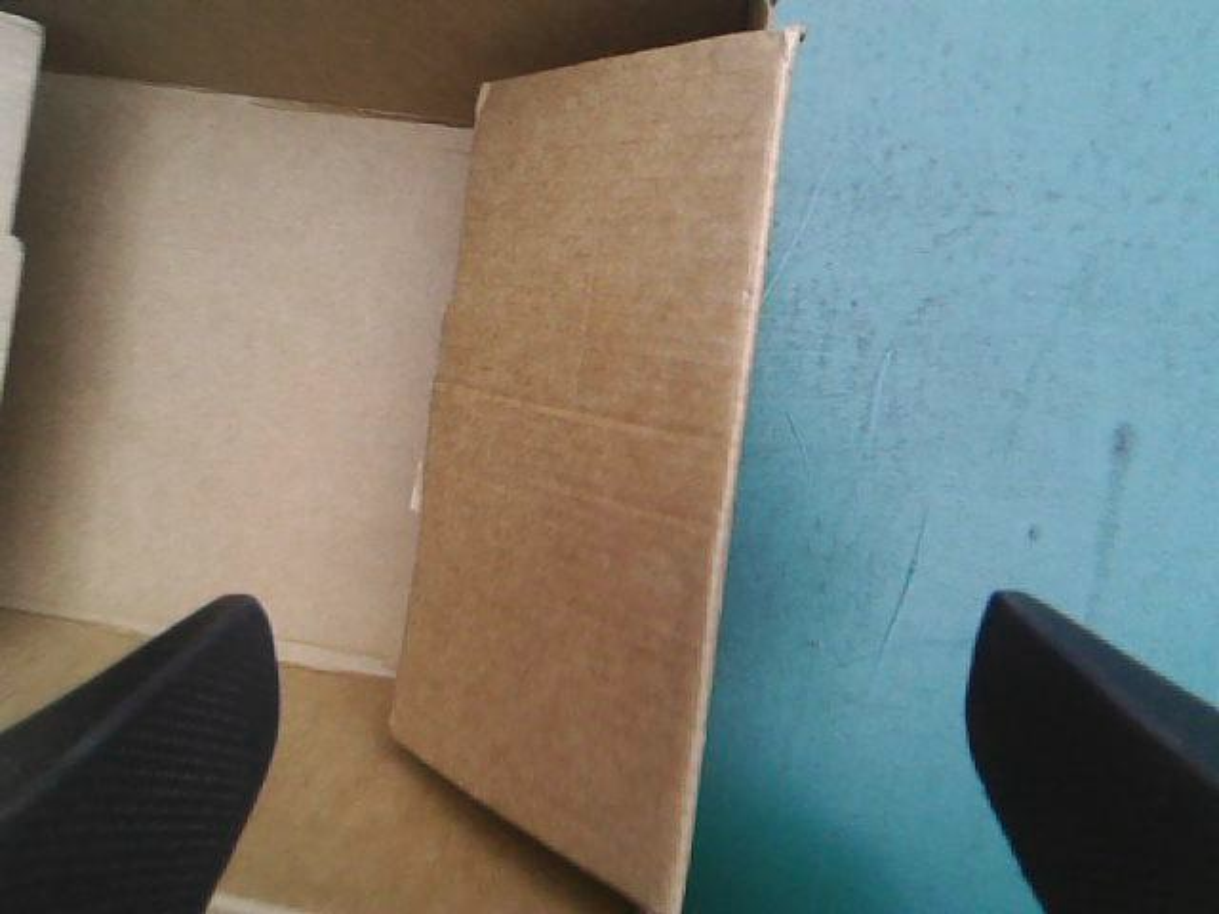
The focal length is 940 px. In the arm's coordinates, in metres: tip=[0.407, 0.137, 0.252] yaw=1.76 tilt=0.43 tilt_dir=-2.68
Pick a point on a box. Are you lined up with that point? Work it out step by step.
Box: pixel (286, 238)
Spot straight below the gripper: (676, 543)
Offset right in the image ≈ -0.129 m
Offset up in the image ≈ 0.096 m
Image right, in the arm's axes = (cos(yaw), sin(yaw)) = (cos(1.76), sin(1.76)) = (-0.188, 0.982)
Image up, in the arm's axes = (-sin(yaw), cos(yaw)) = (-0.982, -0.188)
Move = offset right × image right + offset up × image up = -0.129 × (-0.188, 0.982) + 0.096 × (-0.982, -0.188) = (-0.070, -0.145) m
Goal = tip + move = (0.407, 0.137) + (-0.070, -0.145) = (0.337, -0.008) m
Distance to move = √((-0.070)² + (-0.145)²) = 0.161 m
Lined up (within 0.02 m)? 0.161 ≥ 0.02, so no
